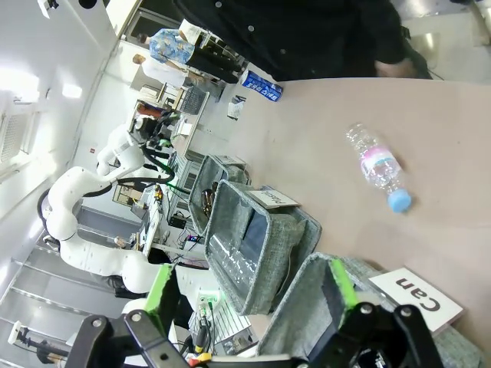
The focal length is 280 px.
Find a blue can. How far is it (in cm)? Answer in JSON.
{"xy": [271, 91], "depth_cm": 80.0}
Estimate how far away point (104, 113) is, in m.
5.227
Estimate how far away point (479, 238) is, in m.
0.238
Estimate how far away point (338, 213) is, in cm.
47.2
